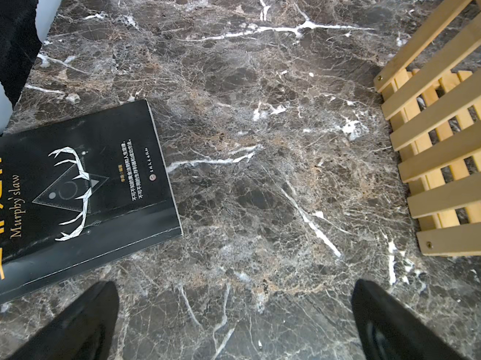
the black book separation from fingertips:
8.8 inches
